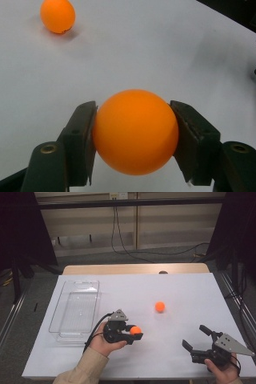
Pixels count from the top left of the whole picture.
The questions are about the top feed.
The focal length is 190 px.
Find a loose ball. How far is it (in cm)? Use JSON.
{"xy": [58, 16], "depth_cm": 20.9}
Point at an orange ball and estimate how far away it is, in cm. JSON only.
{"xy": [135, 131], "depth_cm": 6.8}
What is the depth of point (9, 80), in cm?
18.1
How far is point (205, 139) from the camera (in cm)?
6.1
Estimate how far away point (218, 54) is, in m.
0.306
